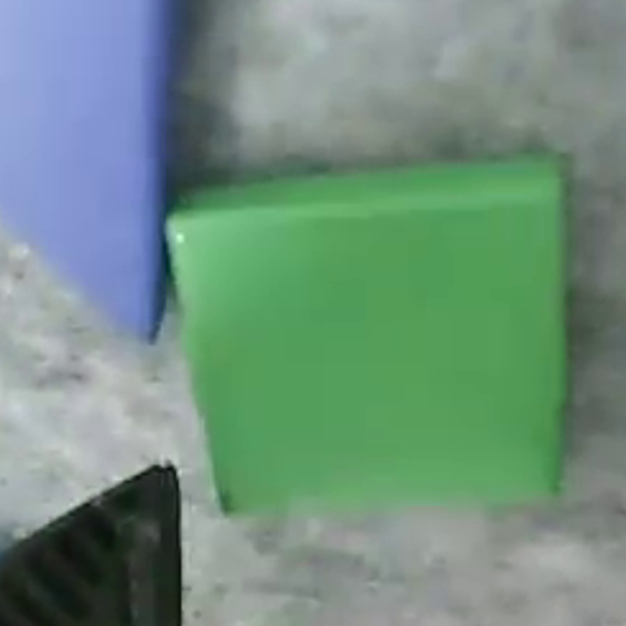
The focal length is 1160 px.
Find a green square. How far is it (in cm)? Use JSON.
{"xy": [371, 330], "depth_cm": 10.5}
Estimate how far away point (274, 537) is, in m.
0.132
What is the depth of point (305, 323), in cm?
10.5
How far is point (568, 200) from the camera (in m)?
0.106
